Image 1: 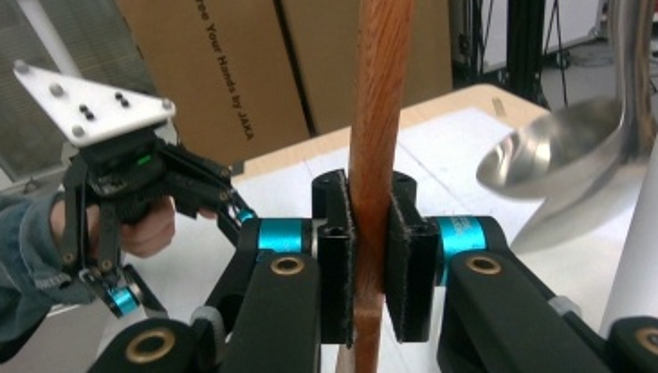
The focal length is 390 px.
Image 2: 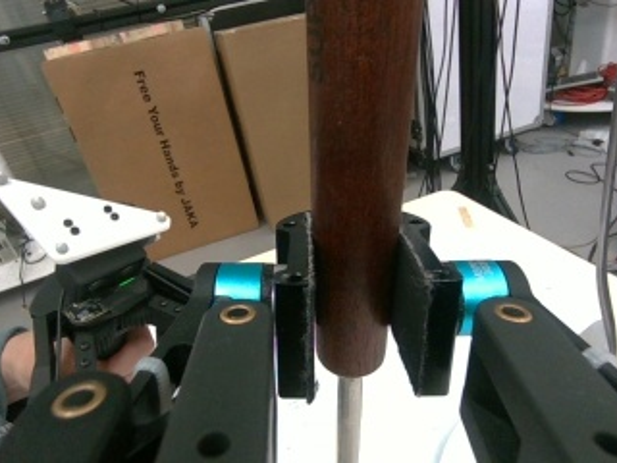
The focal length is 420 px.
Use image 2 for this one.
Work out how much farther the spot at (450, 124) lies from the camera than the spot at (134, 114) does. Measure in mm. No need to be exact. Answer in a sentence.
With the spot at (134, 114) set to zero depth, the spot at (450, 124) sits at 368 mm.

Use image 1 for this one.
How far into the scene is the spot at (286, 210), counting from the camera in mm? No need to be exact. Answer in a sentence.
The estimated depth of the spot at (286, 210) from the camera is 463 mm.

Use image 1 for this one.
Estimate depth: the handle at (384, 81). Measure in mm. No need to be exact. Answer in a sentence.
The distance from the camera to the handle at (384, 81) comes out to 79 mm.

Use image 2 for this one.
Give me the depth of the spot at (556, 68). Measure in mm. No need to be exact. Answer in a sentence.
In camera coordinates, the spot at (556, 68) has a depth of 2705 mm.

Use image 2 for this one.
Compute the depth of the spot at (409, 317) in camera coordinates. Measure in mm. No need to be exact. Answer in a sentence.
The camera sees the spot at (409, 317) at a depth of 87 mm.

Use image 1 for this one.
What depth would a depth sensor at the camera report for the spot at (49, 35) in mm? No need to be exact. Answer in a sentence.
The distance from the camera to the spot at (49, 35) is 1846 mm.

